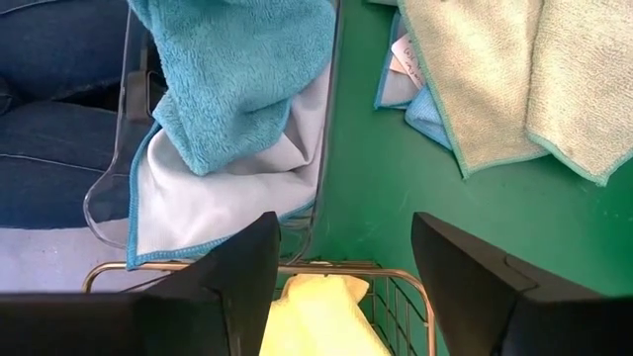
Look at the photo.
- Does hugging the left side of the frame give less or more clearance from the blue towel seen at 422,118 than hugging the right side?
- More.
- Were the photo reflected across its horizontal midline, where would the blue towel seen at 422,118 end up, right or left?
- Right.
